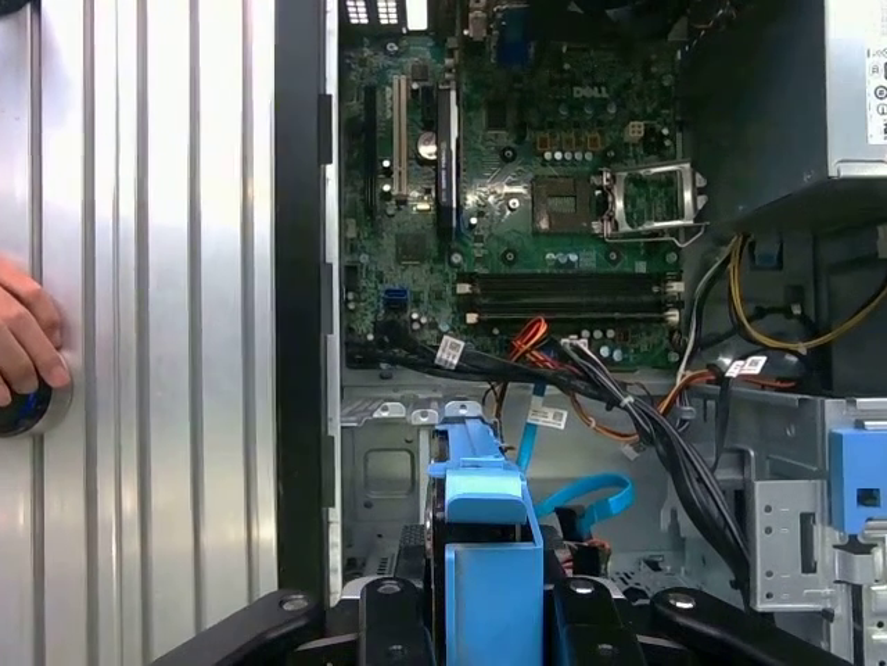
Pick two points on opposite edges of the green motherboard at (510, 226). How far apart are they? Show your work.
Actual size ≈ 20.9 cm
Opposite edges: (510, 43), (510, 333)
Size in pixels = 333 - 43 = 290 px
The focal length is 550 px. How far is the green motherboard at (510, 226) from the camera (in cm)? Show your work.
Distance from the camera = focal length · actual size / size in pixels = 550 · 20.9 / 290 = 39.6 cm
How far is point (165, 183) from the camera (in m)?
0.413
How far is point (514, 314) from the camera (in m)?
0.383
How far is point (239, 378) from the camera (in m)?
0.412
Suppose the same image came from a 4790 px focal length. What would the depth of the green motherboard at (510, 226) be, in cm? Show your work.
Distance from the camera = focal length · actual size / size in pixels = 4790 · 20.9 / 290 = 345.2 cm
